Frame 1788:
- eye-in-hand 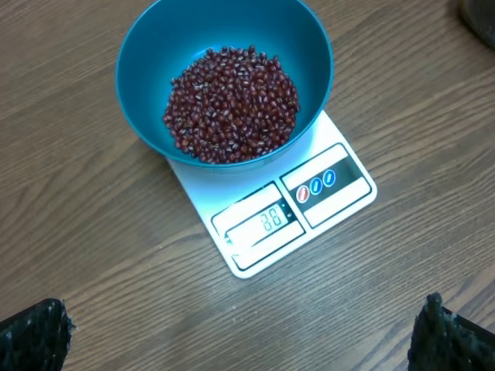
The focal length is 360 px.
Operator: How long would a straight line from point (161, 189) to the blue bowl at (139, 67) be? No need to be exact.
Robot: about 12 centimetres
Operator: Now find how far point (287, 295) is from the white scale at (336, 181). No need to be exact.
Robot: about 11 centimetres
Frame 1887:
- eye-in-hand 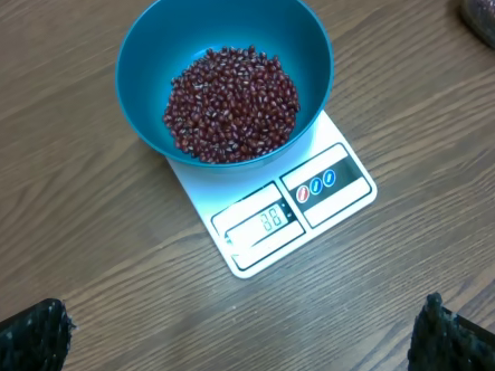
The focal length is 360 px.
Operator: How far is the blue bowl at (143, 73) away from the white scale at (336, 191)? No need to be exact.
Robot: about 20 centimetres
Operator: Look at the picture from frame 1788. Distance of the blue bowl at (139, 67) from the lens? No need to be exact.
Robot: about 30 centimetres
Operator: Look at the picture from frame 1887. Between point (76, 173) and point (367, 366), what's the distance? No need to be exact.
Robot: about 33 centimetres
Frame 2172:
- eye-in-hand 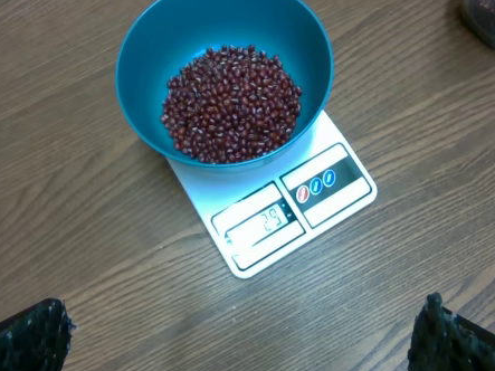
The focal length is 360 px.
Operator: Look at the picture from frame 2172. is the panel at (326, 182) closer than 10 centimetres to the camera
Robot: nope
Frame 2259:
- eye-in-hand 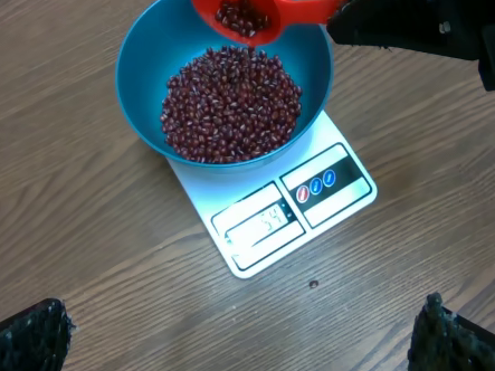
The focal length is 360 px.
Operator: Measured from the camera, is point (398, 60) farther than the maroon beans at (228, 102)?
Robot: yep
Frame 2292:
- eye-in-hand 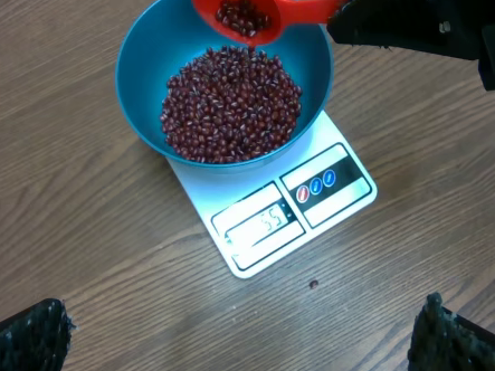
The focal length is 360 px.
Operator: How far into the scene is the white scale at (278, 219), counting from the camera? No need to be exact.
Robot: about 32 centimetres
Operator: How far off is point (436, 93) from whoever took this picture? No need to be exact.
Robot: about 37 centimetres
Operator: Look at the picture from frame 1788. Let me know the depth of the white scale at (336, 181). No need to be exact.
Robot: about 33 centimetres
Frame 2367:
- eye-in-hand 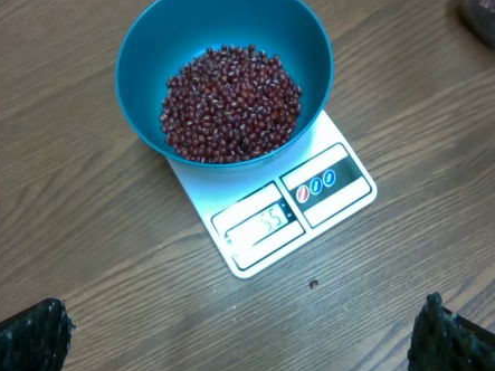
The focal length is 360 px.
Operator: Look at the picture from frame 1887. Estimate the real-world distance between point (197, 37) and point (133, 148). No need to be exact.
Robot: about 13 centimetres
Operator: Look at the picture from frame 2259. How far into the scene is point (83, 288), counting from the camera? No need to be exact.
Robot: about 33 centimetres
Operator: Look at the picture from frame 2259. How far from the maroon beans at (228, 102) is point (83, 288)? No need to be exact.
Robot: about 22 centimetres
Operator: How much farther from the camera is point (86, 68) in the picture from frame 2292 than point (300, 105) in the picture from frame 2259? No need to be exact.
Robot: 8 centimetres
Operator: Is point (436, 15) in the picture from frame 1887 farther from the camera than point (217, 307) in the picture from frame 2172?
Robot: yep
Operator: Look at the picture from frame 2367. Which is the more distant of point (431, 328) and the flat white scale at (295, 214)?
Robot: the flat white scale at (295, 214)
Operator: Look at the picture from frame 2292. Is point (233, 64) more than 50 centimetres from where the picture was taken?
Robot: nope
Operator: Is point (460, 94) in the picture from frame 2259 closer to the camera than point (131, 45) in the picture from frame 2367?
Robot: nope
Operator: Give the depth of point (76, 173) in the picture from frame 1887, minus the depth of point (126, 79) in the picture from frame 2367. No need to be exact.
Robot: 8 centimetres
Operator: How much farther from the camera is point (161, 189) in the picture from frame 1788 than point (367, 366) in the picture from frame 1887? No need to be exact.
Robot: 6 centimetres
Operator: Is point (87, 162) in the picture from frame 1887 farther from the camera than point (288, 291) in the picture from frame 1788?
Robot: yep
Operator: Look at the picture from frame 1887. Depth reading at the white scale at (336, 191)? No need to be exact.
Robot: about 33 centimetres
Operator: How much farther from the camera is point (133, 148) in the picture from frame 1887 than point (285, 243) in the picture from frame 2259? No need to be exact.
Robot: 5 centimetres
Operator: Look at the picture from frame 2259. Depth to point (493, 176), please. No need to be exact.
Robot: about 34 centimetres
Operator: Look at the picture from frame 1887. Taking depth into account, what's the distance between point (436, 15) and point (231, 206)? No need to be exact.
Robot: about 32 centimetres
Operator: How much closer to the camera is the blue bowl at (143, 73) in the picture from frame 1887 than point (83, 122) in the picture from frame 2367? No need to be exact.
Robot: 8 centimetres
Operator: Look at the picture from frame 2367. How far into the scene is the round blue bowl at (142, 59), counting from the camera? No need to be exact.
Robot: about 31 centimetres
